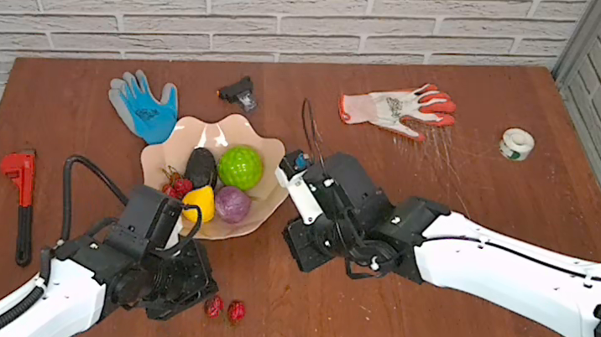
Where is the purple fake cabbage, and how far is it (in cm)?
(232, 204), 96.7 cm
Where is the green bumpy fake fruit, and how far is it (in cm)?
(241, 168), 99.4 cm
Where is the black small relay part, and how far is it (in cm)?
(242, 92), 118.7 cm
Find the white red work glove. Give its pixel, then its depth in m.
(399, 111), 1.177 m
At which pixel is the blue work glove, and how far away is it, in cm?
(151, 120), 114.4 cm
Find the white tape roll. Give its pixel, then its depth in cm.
(517, 143), 110.5 cm
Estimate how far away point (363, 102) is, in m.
1.19
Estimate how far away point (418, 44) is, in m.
1.25
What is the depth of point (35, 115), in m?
1.16
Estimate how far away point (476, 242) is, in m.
0.57
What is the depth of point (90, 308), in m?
0.58
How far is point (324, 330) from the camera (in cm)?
90.4
